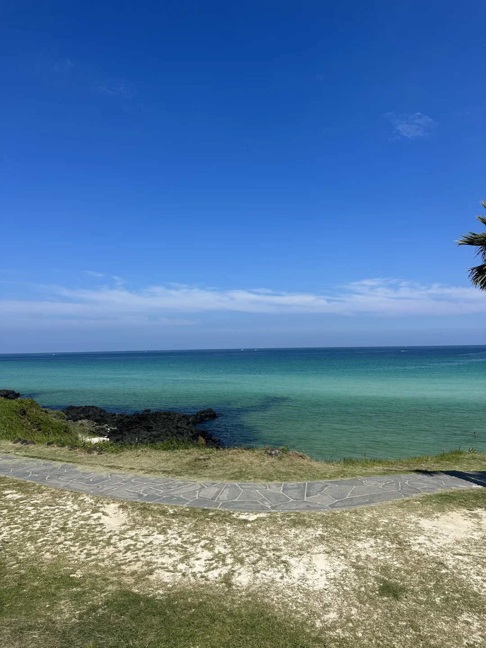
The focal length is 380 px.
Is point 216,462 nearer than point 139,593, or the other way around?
point 139,593

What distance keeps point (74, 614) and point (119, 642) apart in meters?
0.82

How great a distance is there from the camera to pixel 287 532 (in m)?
6.75

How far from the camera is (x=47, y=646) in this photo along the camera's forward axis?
4051 millimetres

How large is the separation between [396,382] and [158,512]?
47.7 meters

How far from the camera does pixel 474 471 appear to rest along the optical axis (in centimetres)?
1074

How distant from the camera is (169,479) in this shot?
995 centimetres

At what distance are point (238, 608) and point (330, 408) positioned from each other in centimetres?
2666

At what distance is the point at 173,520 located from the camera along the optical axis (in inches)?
285

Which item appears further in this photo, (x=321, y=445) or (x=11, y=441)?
(x=321, y=445)

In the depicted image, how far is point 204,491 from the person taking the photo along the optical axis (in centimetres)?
897

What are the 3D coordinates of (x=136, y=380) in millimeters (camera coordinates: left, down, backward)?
(17071, 9020, -60438)

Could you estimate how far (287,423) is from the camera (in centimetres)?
2544

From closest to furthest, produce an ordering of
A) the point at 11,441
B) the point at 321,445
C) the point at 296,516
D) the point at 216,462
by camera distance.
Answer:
the point at 296,516, the point at 216,462, the point at 11,441, the point at 321,445

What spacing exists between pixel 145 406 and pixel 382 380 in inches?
1328

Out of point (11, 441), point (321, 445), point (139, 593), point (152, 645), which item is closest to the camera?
point (152, 645)

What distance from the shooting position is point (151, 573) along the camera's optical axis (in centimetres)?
546

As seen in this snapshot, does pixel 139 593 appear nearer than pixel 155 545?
Yes

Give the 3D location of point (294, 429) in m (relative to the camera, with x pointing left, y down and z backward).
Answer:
(-3.17, 6.53, -23.52)

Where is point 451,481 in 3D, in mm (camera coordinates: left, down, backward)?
(-5383, 4071, -9766)

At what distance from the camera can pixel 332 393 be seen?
3934 centimetres

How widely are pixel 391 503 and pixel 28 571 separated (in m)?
6.82

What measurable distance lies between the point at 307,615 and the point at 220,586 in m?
1.22
